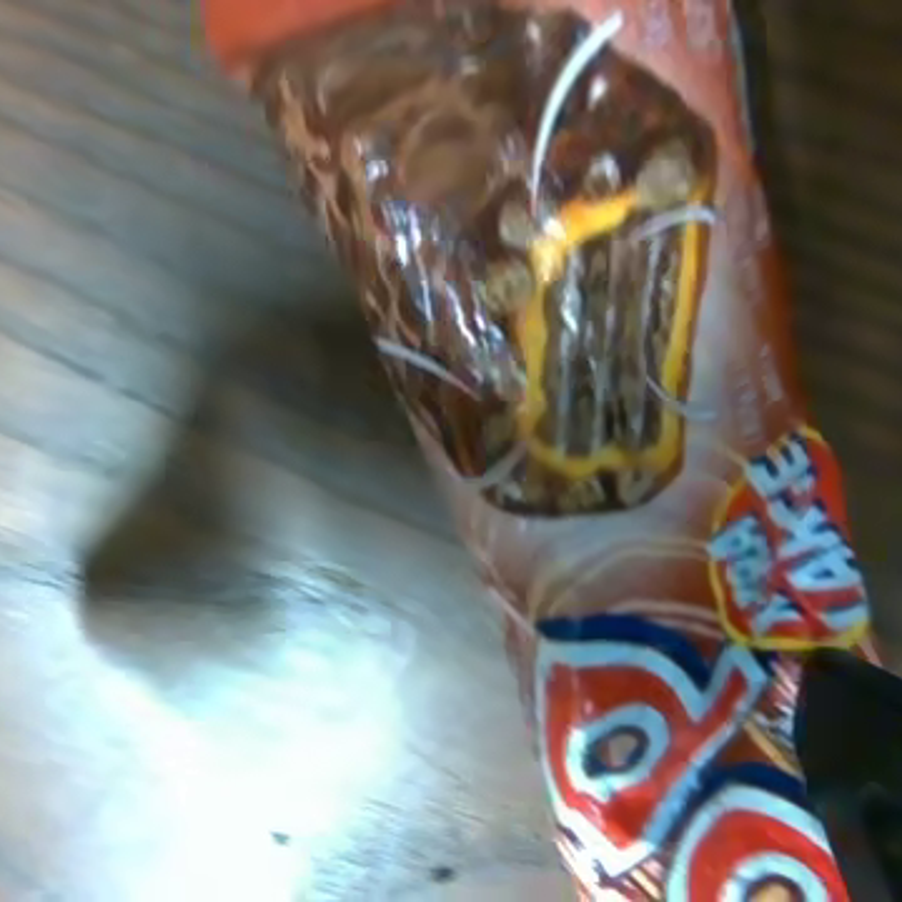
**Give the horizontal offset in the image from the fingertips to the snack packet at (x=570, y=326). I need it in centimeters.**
Right 1.9 cm.

